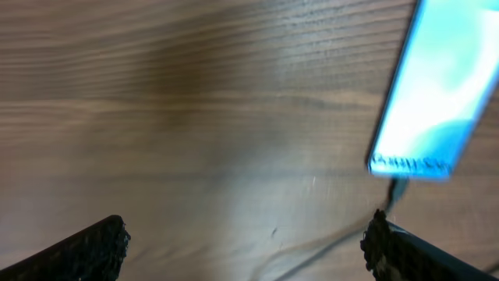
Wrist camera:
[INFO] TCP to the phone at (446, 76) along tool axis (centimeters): 12
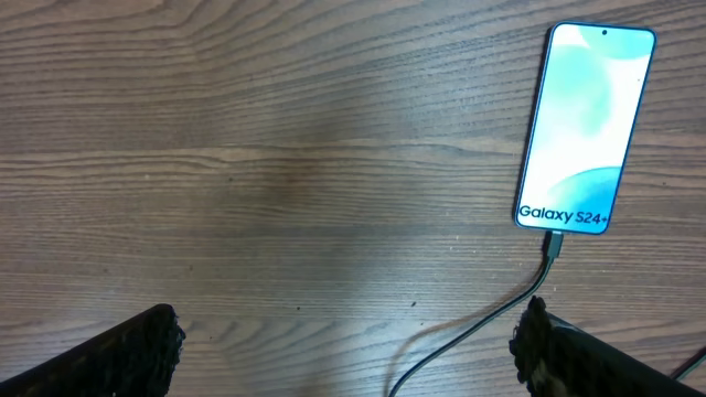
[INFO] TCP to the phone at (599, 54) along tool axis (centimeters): 21
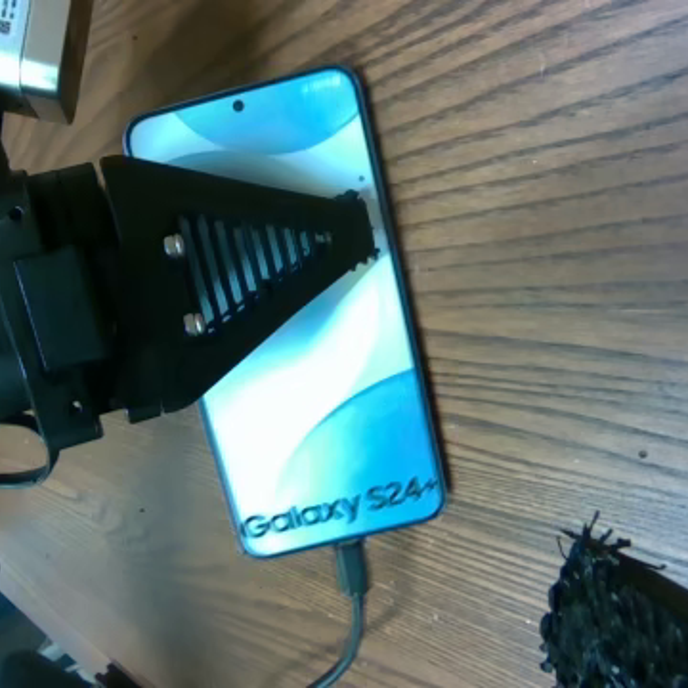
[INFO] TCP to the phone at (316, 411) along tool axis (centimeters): 11
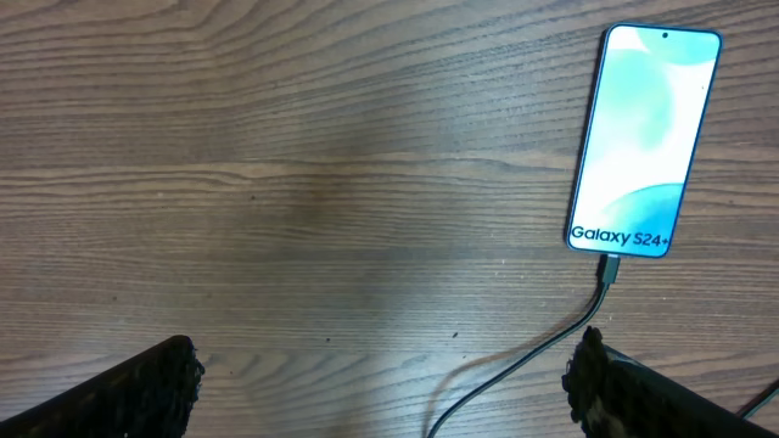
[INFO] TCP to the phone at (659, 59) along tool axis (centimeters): 21
